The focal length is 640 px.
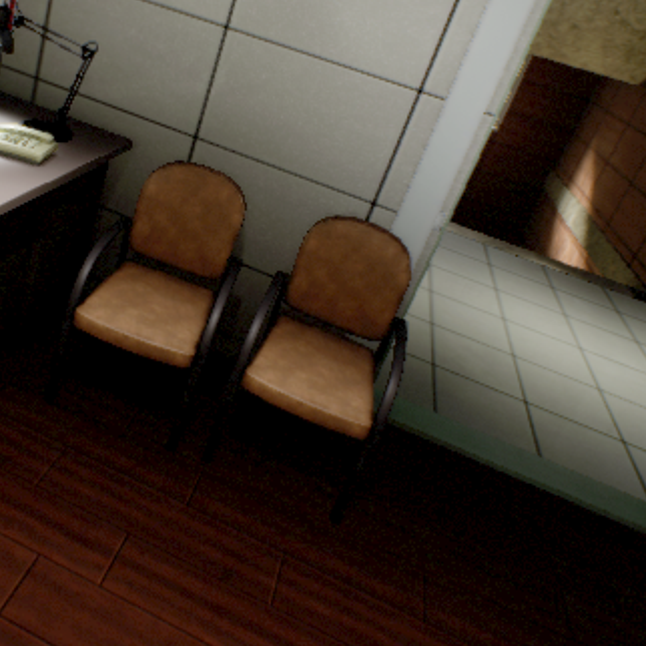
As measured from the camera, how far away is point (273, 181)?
8.97 ft

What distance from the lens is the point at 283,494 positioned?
2.55 meters

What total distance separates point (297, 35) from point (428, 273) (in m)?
2.77

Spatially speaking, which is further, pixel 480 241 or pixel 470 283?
pixel 480 241

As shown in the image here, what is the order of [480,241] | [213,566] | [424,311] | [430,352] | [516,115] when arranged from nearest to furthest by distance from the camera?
[213,566] → [430,352] → [424,311] → [480,241] → [516,115]

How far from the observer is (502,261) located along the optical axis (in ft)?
19.0

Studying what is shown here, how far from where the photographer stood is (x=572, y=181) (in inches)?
372

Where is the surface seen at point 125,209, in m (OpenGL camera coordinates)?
(-0.94, 0.53, -2.89)

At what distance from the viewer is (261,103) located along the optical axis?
8.48 feet

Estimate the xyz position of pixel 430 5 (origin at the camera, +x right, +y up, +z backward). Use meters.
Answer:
(0.40, 1.19, -2.35)

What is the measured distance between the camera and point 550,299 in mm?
5374

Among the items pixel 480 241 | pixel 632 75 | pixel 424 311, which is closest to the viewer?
pixel 424 311

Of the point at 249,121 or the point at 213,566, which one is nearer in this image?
the point at 213,566

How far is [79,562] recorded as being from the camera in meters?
1.97

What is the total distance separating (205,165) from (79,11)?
881 millimetres

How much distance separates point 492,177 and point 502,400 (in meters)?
7.65

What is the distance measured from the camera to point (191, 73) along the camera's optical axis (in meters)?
2.56

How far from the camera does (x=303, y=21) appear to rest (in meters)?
2.42

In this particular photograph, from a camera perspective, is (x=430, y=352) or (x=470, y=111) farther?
(x=430, y=352)

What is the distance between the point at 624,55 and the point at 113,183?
6.43 metres

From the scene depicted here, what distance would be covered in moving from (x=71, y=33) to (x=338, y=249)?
1.51 m

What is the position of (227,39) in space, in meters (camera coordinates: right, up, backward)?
(-0.39, 1.17, -2.48)

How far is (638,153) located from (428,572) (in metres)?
6.57
